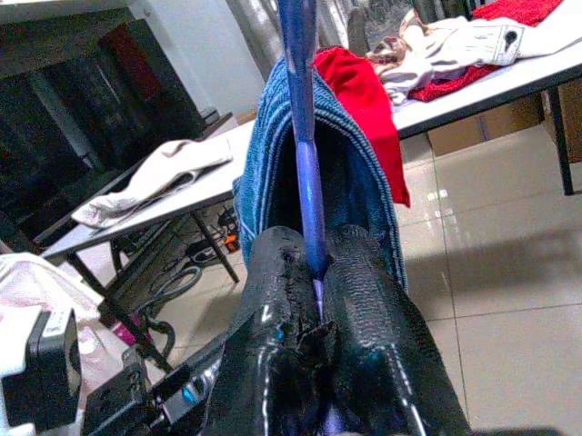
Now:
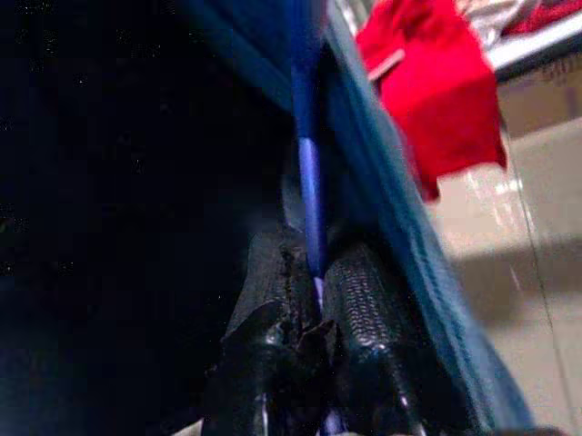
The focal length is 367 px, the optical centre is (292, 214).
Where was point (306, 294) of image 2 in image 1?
on the gripper
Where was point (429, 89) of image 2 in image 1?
hidden
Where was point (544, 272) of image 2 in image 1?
[453, 275]
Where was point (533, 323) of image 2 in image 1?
[442, 319]
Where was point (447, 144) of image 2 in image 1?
hidden
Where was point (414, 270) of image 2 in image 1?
on the gripper
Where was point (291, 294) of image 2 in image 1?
on the gripper
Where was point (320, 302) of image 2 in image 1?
on the gripper
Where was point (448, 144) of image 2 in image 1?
hidden
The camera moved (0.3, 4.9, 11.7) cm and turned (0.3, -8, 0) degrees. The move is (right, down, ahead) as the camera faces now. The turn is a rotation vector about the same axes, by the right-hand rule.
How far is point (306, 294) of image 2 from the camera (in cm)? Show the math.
Match in image 1: it moves with the camera, so can't triangulate
Estimated depth: about 7.0 cm
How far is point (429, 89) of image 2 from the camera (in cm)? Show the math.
Match in image 1: hidden, so can't triangulate
Estimated depth: about 52.9 cm
